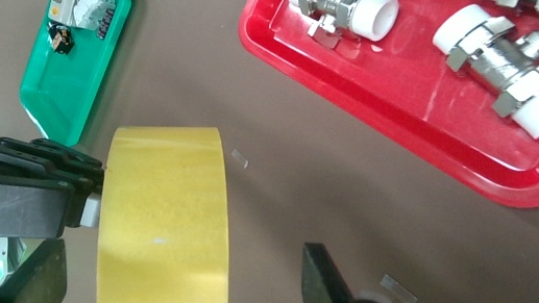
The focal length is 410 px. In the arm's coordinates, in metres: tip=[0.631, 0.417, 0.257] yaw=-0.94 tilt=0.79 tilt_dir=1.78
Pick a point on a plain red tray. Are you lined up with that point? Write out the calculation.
Plain red tray: pixel (394, 82)
Going straight down, the gripper lands at: (188, 251)
Gap right in the picture ≈ 0.005 m
Gap up in the picture ≈ 0.112 m
Picture right, in the arm's axes = (cos(yaw), sin(yaw)) = (cos(-0.94), sin(-0.94)) = (0.590, -0.808)
Picture up, in the arm's axes = (-sin(yaw), cos(yaw)) = (0.808, 0.590)
Move = gap right × picture right + gap up × picture up = 0.005 × (0.590, -0.808) + 0.112 × (0.808, 0.590) = (0.093, 0.062) m
Target = tip + move = (0.631, 0.417) + (0.093, 0.062) = (0.724, 0.479) m
Length of the move = √(0.093² + 0.062²) = 0.112 m
Lined up (within 0.02 m)? 0.112 ≥ 0.02, so no
